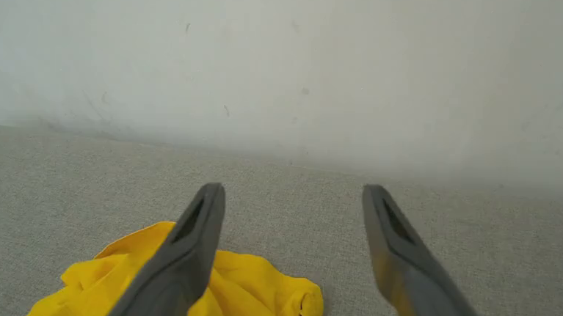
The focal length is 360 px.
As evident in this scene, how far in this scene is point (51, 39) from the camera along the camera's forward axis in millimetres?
557

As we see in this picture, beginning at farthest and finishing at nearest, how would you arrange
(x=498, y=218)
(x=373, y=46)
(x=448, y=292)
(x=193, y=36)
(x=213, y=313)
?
(x=193, y=36) > (x=373, y=46) > (x=498, y=218) > (x=213, y=313) > (x=448, y=292)

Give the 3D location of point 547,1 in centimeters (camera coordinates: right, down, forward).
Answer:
(24.6, -14.5, 31.9)

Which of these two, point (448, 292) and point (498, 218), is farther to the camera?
point (498, 218)

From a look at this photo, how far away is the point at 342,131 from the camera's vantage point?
50.3 cm

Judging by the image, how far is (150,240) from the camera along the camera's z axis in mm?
329

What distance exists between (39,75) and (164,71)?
0.265 m

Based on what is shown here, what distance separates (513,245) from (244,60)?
0.364 meters

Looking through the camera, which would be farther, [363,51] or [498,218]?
[363,51]

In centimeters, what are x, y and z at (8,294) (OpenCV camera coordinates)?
(-23.5, 11.7, 31.7)

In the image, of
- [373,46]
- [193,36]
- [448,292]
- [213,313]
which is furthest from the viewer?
[193,36]

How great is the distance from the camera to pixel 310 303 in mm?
272

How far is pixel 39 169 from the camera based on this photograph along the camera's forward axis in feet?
1.519

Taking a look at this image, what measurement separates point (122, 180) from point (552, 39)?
18.94 inches

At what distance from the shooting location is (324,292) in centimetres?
29.8

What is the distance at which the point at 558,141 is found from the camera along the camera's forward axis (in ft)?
1.346

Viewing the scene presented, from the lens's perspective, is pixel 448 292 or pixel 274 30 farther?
pixel 274 30

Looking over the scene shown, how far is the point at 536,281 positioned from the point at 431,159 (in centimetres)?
21.8

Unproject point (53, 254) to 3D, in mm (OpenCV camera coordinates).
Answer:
(-213, 90, 346)

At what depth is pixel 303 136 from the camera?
0.531 meters

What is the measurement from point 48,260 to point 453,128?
45.8cm

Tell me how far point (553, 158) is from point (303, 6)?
35.1 cm

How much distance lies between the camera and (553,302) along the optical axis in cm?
28.0
